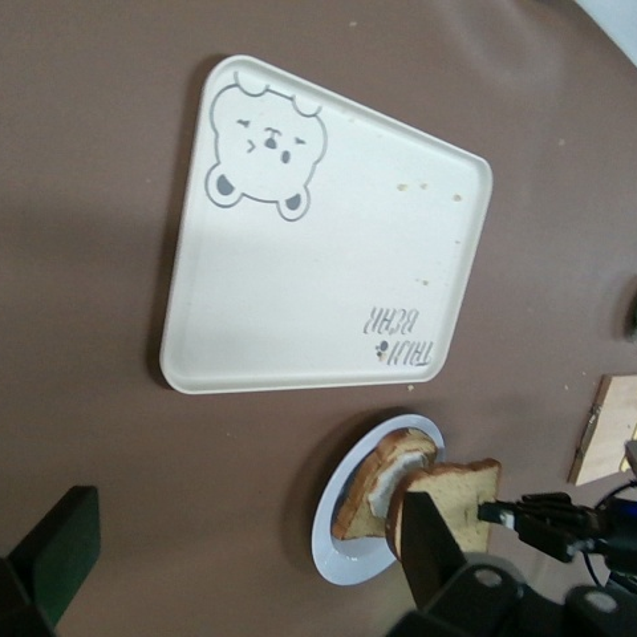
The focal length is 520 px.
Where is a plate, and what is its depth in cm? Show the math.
Pixel: (331, 226)
Edges: (307, 387), (352, 101)
Span in the image = √((352 − 307)² + (387 − 101)²) = 290 px
Actual span ≈ 27.0 cm
Distance from the camera = focal length × actual span / span in the image = 520 × 27.0 / 290 = 48.4 cm
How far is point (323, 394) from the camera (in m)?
0.54
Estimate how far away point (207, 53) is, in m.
0.37
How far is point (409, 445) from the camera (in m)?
0.57
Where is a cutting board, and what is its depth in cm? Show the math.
Pixel: (623, 412)
Edges: (600, 477), (634, 376)
Span in the image = √((634 − 600)² + (477 − 376)²) = 107 px
Actual span ≈ 23.1 cm
Distance from the camera = focal length × actual span / span in the image = 520 × 23.1 / 107 = 112.3 cm
